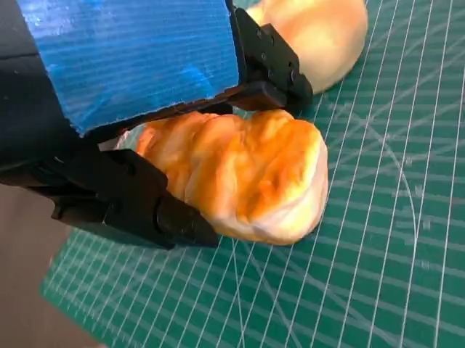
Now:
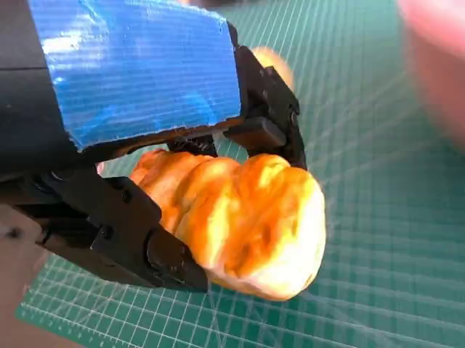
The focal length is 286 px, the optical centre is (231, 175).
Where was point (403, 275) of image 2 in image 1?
out of view
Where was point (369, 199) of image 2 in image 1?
out of view
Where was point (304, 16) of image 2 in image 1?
out of view
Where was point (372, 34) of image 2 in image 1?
out of view
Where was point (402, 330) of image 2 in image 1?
out of view
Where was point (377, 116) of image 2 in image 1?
out of view
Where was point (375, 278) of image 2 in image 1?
out of view
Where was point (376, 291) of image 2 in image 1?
out of view
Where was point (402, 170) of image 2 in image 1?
out of view
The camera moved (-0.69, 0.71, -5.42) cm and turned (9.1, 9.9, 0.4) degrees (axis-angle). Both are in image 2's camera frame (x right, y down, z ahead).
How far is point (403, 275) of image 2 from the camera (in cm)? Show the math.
Same point in image 1: out of view, so can't triangulate
Estimated depth ~ 14.2 cm
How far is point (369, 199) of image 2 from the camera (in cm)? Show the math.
Same point in image 1: out of view, so can't triangulate
Estimated depth ~ 17.3 cm
